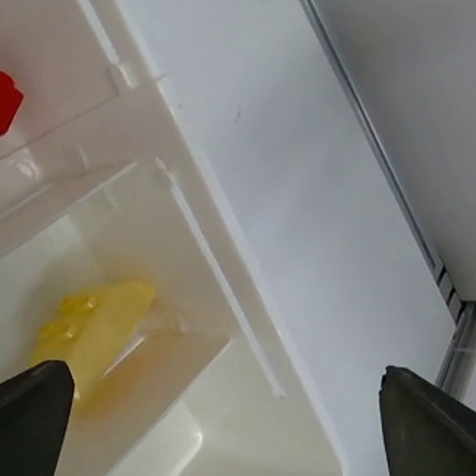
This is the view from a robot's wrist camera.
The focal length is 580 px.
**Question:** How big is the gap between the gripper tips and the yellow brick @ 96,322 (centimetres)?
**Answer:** 10.8 cm.

